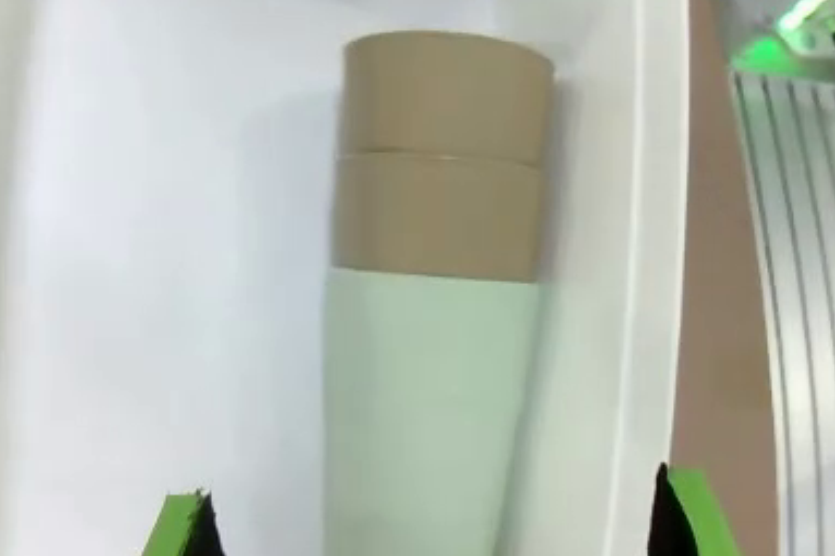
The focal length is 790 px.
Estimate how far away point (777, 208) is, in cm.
62.6
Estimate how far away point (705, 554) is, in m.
0.103
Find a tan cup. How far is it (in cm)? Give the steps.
Location: (419, 216)
Endpoints: (434, 276), (442, 158)
Size in pixels = √((442 - 434)² + (276 - 158)²) = 118 px
Real size ≈ 3.9 cm
Distance = focal length × real size / size in pixels = 790 × 3.9 / 118 = 26.1 cm
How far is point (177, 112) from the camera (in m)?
0.311
